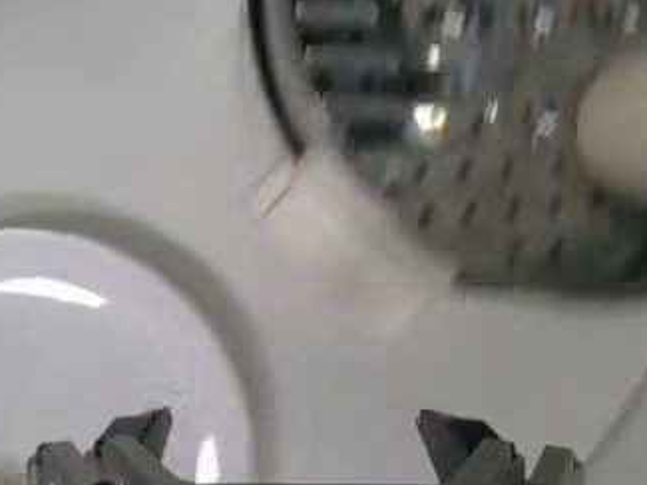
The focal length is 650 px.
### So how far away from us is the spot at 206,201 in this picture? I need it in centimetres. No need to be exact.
Approx. 47 centimetres

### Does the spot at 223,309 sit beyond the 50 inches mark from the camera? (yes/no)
No

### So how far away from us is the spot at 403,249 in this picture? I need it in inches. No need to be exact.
Approx. 11 inches

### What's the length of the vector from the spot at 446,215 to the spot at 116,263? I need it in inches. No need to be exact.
Approx. 9 inches

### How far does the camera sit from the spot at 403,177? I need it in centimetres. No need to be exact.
Approx. 35 centimetres

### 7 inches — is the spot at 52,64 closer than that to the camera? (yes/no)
No

